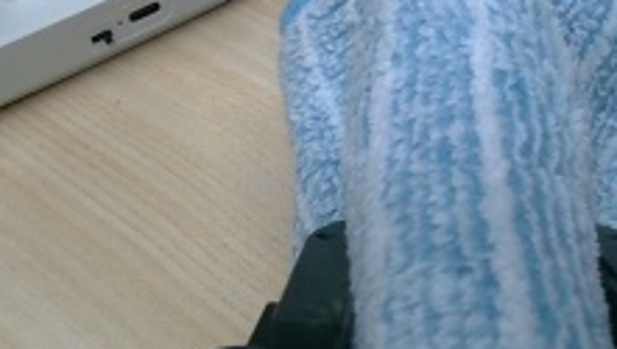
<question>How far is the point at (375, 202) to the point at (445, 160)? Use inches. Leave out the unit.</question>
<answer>0.7</answer>
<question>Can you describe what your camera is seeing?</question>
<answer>A fluffy blue-and-white striped cloth is bunched up between my dark gripper fingers over a light wood-grain surface, with the edge of a silver device with ports at the top left.</answer>
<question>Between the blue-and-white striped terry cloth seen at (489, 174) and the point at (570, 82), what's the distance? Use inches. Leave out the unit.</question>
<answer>0.8</answer>
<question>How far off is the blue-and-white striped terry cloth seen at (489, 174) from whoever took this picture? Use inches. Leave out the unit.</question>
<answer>3.1</answer>
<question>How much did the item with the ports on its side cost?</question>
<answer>I can't tell its price from a photo.</answer>
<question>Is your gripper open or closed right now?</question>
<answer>Open, around something</answer>
